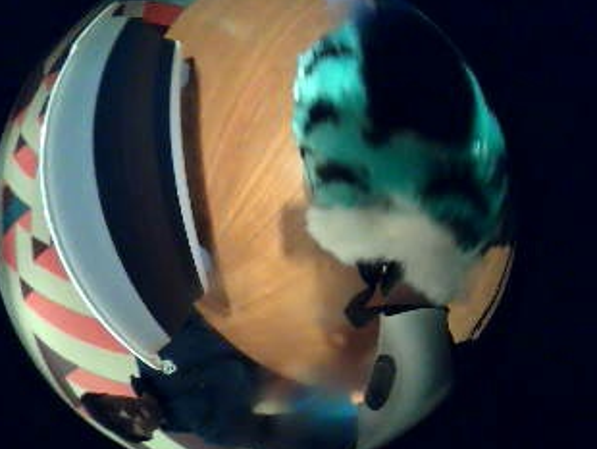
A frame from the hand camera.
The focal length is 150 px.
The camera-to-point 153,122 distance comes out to sixty millimetres.
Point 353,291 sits one hundred twenty millimetres from the camera.
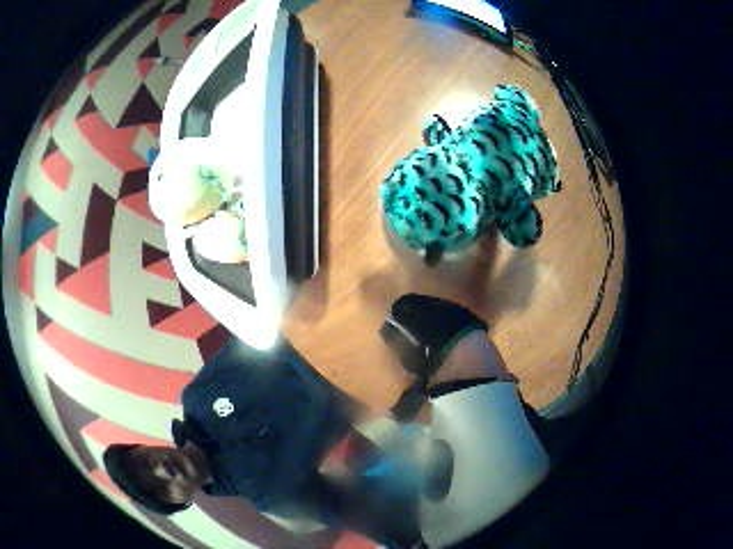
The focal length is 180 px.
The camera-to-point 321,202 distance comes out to two hundred seven millimetres.
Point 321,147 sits one hundred eighty-six millimetres from the camera.
